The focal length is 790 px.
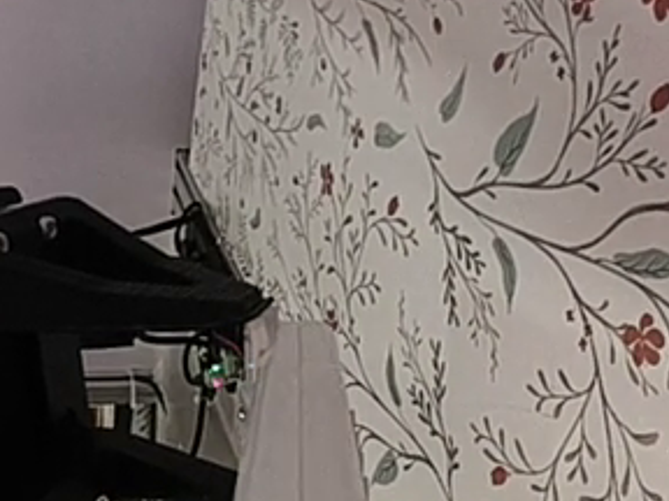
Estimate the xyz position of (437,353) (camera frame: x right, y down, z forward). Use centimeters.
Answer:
(4.2, 4.2, 31.9)

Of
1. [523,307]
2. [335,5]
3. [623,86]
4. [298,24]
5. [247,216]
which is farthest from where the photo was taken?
[247,216]

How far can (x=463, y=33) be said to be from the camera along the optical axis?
0.965 ft

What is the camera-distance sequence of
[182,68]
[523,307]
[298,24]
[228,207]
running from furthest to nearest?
[182,68] > [228,207] > [298,24] > [523,307]

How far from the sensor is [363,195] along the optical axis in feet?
1.268

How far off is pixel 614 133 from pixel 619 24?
32 millimetres

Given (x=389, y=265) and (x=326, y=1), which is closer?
(x=389, y=265)

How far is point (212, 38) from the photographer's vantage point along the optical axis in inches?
26.95

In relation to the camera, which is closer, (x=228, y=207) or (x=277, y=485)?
(x=277, y=485)

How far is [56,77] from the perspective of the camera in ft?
2.416

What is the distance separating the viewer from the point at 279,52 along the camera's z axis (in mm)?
506

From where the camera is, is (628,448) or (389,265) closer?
(628,448)

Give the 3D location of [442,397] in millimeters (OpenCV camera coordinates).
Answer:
(43, 60, 316)

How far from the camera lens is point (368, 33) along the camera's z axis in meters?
0.375

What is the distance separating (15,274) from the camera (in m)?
0.166

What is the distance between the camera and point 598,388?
22.8 cm

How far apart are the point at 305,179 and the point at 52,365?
10.36 inches

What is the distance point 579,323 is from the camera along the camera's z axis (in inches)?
9.31

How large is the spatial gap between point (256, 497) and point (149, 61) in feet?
2.373

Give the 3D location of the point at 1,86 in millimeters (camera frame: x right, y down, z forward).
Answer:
(-329, -157, 723)

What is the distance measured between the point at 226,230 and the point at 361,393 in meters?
0.283

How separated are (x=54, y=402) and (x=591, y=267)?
16.3 centimetres

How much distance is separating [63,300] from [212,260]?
1.608 feet
